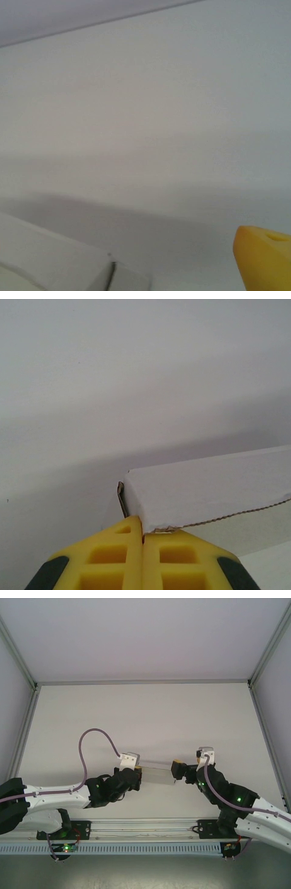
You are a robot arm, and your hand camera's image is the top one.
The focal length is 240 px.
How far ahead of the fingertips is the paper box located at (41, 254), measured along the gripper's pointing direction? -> Approximately 47 millimetres.
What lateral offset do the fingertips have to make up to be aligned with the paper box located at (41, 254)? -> Left by 53 millimetres.
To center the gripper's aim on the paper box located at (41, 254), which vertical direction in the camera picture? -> Down.
